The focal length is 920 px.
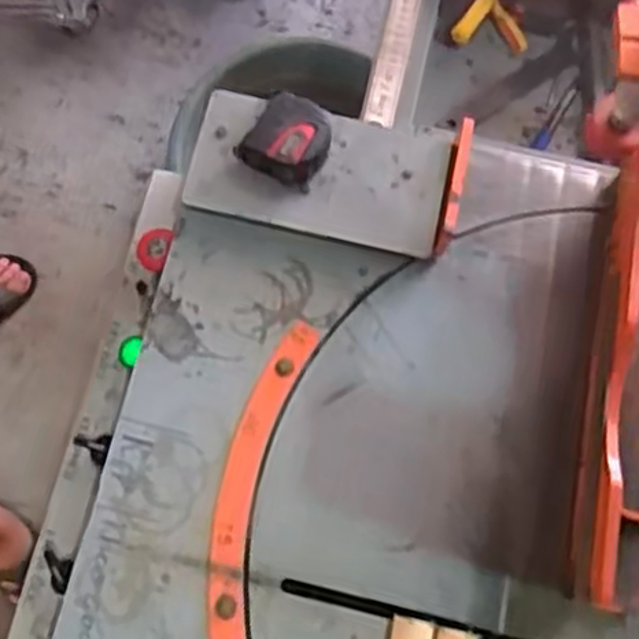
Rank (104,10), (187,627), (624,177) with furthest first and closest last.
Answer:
(104,10), (624,177), (187,627)

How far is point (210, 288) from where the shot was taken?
727mm

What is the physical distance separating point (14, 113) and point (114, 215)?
258 millimetres

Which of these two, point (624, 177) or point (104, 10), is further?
point (104, 10)

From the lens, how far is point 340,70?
1377 millimetres

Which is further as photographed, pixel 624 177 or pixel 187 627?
pixel 624 177

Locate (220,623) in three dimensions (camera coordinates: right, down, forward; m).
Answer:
(-0.070, 0.208, 0.665)

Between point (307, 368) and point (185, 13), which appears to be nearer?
point (307, 368)

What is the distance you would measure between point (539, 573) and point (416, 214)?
0.28 meters

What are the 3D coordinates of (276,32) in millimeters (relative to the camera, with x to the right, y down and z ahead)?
(-76, -507, 1565)

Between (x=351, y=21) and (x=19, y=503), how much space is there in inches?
37.62

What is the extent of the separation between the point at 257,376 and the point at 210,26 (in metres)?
1.02

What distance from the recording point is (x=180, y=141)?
4.868 ft

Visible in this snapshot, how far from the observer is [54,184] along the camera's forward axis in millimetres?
1466

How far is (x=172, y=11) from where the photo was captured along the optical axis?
157.1cm

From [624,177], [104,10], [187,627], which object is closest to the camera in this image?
[187,627]

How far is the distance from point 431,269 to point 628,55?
24.9 cm

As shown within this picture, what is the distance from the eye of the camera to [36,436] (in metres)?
1.35

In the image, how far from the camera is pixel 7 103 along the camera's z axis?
149.2 cm

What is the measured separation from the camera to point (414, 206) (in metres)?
0.72

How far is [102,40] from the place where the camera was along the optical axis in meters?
1.53

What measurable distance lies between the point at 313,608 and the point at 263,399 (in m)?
0.15

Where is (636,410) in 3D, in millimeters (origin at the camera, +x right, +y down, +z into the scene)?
(240, 66, 715)
